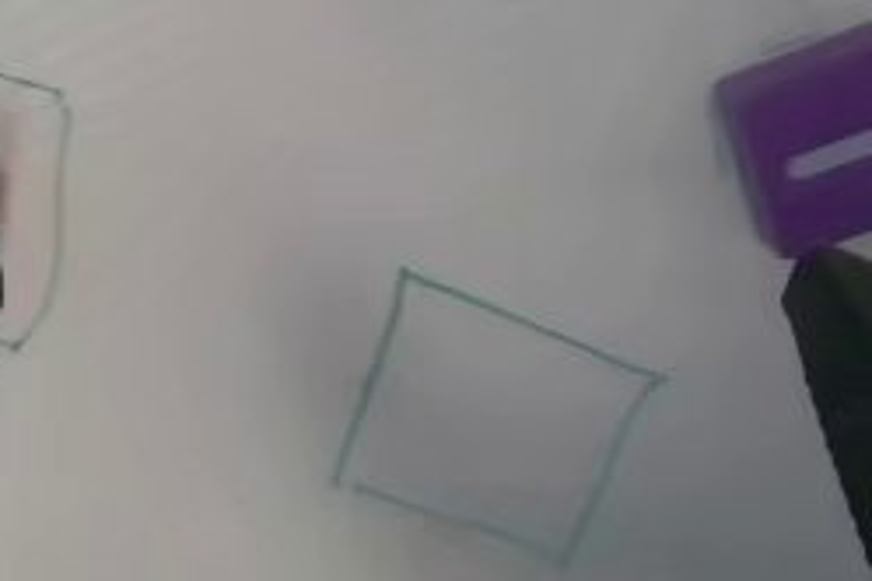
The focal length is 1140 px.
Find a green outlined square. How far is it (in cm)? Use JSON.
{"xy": [579, 449], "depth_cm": 21.8}
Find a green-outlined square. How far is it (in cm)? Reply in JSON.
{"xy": [548, 544], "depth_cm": 22.5}
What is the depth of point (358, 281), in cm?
20.9
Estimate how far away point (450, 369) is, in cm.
21.4
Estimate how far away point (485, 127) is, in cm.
19.8
